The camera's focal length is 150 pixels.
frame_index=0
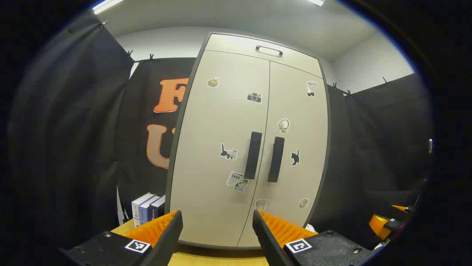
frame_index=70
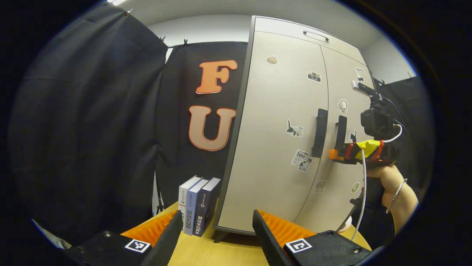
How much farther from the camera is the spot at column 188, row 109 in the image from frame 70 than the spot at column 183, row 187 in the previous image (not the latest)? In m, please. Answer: 0.634 m
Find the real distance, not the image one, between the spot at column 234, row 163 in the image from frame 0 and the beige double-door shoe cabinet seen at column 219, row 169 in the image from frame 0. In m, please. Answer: 0.046 m
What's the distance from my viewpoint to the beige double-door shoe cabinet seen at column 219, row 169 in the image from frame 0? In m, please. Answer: 0.406 m
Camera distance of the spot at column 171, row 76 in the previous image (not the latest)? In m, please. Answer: 1.010 m
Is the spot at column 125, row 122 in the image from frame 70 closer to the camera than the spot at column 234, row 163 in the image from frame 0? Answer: no
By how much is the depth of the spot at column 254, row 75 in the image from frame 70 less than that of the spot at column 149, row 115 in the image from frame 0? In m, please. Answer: 0.534 m
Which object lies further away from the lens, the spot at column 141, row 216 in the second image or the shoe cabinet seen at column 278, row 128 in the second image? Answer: the spot at column 141, row 216 in the second image
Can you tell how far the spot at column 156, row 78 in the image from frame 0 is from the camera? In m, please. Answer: 0.995 m
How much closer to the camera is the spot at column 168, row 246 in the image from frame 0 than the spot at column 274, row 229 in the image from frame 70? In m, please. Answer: 0.024 m
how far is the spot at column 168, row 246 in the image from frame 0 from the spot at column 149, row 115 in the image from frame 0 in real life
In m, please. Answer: 1.093 m
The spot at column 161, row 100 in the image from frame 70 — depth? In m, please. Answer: 1.041 m
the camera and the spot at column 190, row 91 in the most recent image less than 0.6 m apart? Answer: no
